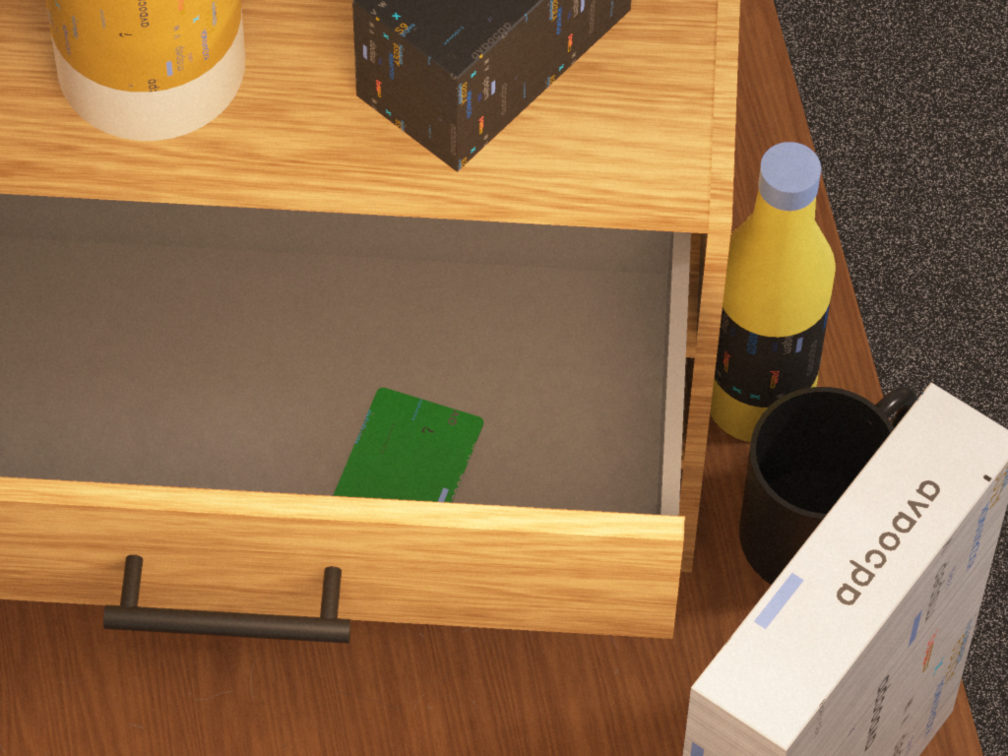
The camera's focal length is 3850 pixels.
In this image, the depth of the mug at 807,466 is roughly 7 ft.
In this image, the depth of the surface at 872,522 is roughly 6 ft.
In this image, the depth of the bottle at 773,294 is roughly 6 ft.
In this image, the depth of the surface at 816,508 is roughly 7 ft.
